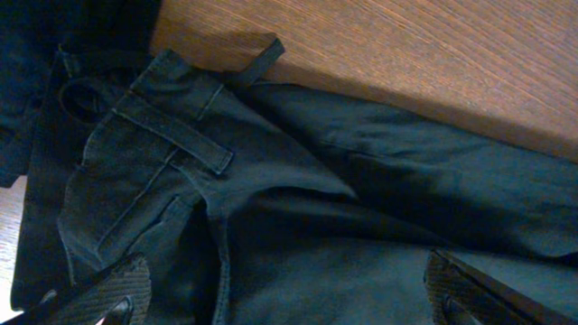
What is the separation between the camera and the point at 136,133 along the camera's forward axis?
152 mm

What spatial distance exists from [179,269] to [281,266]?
5.8cm

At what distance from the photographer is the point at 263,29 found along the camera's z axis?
22.7 cm

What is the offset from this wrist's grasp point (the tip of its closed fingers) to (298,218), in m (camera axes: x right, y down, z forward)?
(0.007, 0.004, 0.104)

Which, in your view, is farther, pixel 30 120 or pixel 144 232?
pixel 30 120

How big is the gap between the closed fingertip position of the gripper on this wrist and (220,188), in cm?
8.0

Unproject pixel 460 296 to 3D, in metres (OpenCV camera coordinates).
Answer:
(0.045, 0.036, 0.077)

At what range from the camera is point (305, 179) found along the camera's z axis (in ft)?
0.628

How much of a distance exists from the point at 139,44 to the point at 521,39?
0.314 metres

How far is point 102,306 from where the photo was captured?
0.072 meters

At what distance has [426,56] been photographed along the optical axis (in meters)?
0.245

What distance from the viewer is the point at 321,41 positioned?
23.4 cm

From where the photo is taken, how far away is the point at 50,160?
0.211m

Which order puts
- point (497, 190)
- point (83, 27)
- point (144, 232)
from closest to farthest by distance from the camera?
point (144, 232) < point (83, 27) < point (497, 190)

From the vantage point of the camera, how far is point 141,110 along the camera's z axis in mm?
155

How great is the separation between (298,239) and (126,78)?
0.153 meters

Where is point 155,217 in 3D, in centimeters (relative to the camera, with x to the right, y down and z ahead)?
(-6.8, 2.8, 14.9)

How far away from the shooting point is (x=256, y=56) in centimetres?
23.1

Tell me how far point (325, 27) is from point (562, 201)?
28.1cm

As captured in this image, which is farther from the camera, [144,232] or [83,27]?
[83,27]

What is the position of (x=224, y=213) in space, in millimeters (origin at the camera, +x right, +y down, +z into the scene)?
(-40, 31, 180)

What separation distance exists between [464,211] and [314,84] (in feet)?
0.592

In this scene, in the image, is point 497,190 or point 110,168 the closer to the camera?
point 110,168

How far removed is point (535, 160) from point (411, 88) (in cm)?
13.9

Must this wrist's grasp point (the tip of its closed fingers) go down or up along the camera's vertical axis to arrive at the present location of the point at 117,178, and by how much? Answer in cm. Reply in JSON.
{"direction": "up", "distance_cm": 2.6}

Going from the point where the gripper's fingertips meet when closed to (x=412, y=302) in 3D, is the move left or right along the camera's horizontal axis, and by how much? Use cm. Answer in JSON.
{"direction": "right", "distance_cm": 8.6}

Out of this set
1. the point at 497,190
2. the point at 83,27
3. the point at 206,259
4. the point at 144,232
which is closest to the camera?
the point at 144,232
